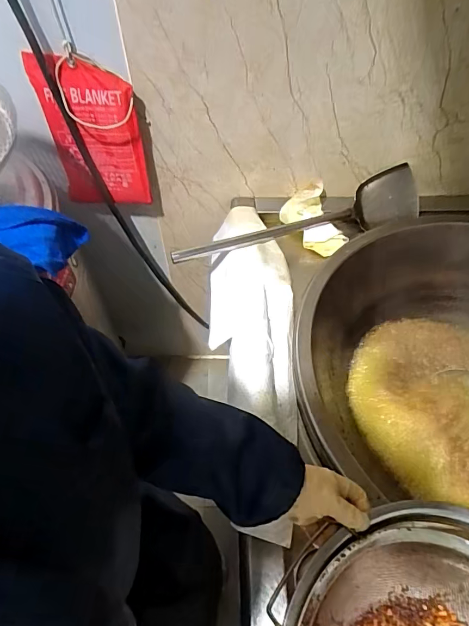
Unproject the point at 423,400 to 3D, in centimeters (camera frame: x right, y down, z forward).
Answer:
(37.3, 17.4, 77.7)

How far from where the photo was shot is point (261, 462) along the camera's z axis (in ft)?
1.318

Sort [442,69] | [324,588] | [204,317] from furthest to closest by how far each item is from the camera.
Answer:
[204,317], [442,69], [324,588]

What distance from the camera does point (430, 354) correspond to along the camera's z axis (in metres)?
0.880

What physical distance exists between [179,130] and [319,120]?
0.323 m

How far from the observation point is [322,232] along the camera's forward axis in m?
0.910

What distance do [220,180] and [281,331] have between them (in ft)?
1.449

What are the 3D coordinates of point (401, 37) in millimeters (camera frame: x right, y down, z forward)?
(292, -482, 687)

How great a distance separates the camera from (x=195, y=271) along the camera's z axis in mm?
1214

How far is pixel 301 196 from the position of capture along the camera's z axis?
3.187 feet

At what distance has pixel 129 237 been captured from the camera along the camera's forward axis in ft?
3.733

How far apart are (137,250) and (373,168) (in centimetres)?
68.5

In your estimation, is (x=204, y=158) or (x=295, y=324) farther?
(x=204, y=158)

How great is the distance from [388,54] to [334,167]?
0.235m

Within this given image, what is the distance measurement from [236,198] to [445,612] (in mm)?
882

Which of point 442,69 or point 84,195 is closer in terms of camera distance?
point 442,69

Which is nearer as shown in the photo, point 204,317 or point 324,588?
point 324,588

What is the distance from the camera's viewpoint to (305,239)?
3.016 feet

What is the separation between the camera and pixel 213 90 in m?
0.828

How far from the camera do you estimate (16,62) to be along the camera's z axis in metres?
0.811

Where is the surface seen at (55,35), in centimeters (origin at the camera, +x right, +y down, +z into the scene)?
(-36.3, -56.1, 79.4)

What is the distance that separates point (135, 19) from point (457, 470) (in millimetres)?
1073

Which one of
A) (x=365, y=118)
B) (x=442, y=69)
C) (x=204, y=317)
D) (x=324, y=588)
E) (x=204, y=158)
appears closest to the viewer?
(x=324, y=588)
